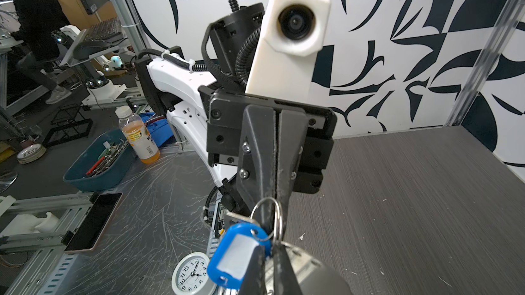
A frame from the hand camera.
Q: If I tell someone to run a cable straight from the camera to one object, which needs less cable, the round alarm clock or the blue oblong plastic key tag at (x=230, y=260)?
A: the blue oblong plastic key tag
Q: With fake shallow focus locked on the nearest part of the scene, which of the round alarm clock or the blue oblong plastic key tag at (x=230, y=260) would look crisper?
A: the blue oblong plastic key tag
